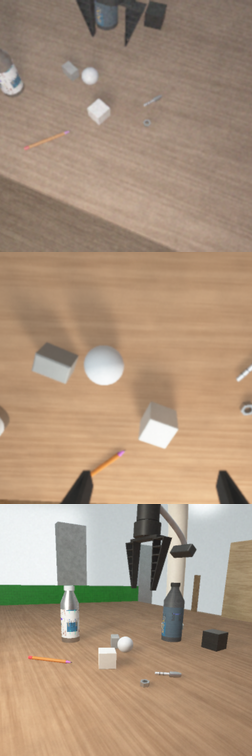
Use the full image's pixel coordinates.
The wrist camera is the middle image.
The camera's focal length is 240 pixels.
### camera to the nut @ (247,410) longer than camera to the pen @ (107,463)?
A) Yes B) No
B)

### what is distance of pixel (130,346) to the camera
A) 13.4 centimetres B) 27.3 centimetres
B)

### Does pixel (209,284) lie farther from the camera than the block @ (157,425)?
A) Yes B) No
B)

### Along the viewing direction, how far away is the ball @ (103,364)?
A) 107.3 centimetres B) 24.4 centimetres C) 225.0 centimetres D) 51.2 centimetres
B)

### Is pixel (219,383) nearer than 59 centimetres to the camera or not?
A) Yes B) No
A)

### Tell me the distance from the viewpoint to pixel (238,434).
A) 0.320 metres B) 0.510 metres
A)

